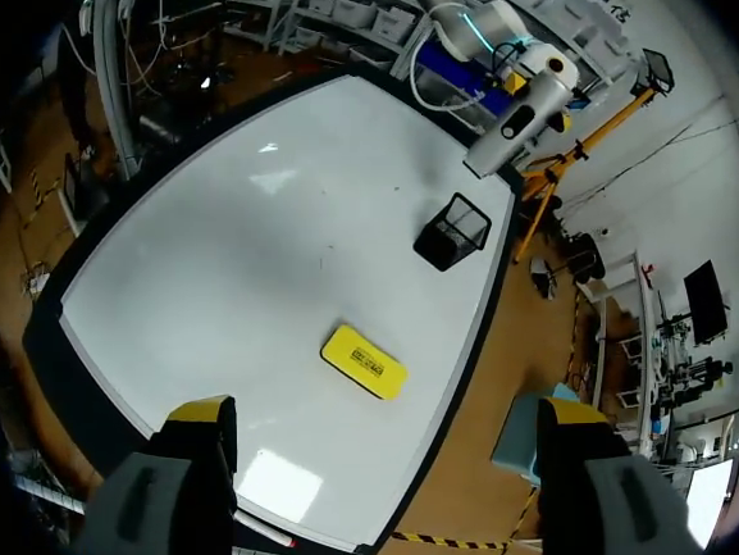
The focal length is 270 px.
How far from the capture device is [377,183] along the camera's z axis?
479mm

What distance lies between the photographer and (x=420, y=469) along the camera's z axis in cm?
31.3

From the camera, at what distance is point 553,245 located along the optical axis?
2.120 meters

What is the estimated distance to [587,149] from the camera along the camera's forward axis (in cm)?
121.8

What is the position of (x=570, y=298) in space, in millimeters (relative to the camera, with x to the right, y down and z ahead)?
(1810, 173, 1942)

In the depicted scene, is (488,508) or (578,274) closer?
(488,508)

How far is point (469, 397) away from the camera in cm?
124.9

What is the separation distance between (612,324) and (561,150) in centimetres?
218.9

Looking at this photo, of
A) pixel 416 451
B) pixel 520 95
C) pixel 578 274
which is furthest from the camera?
pixel 578 274

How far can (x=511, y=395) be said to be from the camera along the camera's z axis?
4.402 ft

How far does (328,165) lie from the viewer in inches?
17.97

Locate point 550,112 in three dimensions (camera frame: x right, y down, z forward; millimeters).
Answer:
(203, -195, 216)

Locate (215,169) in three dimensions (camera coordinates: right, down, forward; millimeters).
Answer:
(-261, -182, 376)

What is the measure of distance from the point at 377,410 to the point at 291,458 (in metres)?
0.131

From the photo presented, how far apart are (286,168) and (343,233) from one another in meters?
0.160

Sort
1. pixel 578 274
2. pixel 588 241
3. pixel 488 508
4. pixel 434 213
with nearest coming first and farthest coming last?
pixel 434 213
pixel 488 508
pixel 588 241
pixel 578 274

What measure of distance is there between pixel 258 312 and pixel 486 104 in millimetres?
1887

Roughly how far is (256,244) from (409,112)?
550 millimetres

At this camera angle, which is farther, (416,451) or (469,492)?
(469,492)

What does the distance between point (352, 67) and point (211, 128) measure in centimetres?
50.3

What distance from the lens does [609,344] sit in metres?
1.972

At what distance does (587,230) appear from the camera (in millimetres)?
2116

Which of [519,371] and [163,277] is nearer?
[163,277]
